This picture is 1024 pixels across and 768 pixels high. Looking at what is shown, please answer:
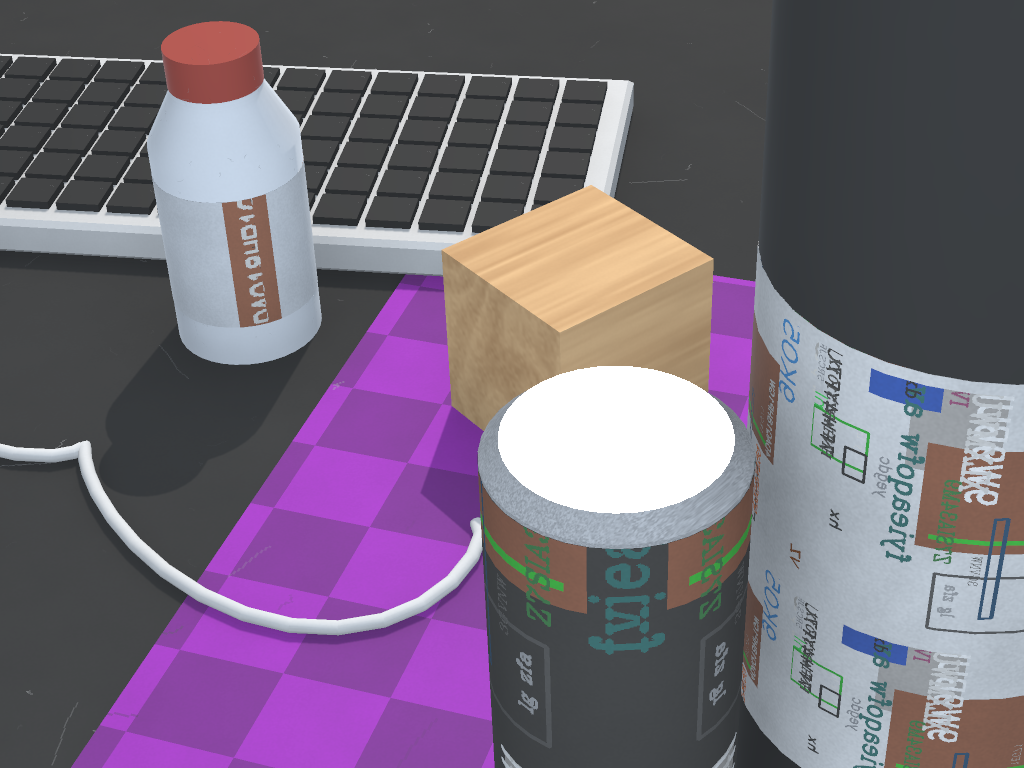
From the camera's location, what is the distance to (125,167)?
0.671 meters

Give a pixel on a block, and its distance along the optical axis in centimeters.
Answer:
[572, 301], 51.4 centimeters

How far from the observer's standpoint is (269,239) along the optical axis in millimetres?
571

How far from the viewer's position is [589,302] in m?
0.513

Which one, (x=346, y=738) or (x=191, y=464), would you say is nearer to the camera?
(x=346, y=738)

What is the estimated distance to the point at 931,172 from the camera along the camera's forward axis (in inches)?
11.74

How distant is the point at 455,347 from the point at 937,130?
0.277m

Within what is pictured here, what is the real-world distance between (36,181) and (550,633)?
387 mm

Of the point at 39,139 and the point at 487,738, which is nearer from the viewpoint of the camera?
the point at 487,738

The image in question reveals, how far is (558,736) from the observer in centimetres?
35.9

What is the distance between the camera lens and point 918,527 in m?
0.341

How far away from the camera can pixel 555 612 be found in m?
0.338

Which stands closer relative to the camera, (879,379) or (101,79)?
(879,379)

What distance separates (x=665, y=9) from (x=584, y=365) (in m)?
0.332

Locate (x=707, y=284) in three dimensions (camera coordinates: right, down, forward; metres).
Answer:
(0.058, -0.029, 0.533)

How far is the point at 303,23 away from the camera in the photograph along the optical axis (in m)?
0.801

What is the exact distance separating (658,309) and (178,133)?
158 mm

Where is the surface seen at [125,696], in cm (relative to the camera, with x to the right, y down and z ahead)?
(-10.2, 8.2, 47.6)
